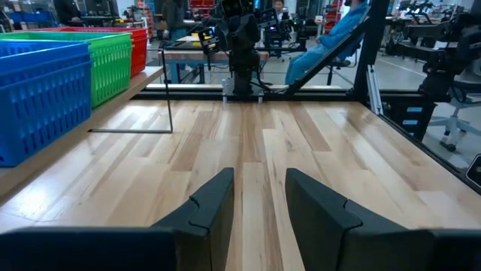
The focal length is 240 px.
Q1. For alignment with the green basket at pixel (110, 44), what lateral step should the arm take?
1. 16 cm left 2. 16 cm right
A1. 1. 16 cm left

Q2. fingers to the red basket at pixel (139, 33) how far
1. 67 cm 2. 23 cm 3. 39 cm
A2. 3. 39 cm

Q3. Please estimate how far the green basket at pixel (110, 44) lies ahead of the gripper tips along its pointing axis.
1. 9 cm 2. 6 cm 3. 14 cm 4. 20 cm
A3. 4. 20 cm

Q4. Quick one: in the hand's frame, is the green basket at pixel (110, 44) up or down from the tool line, and how far?
1. 6 cm down 2. 6 cm up
A4. 2. 6 cm up

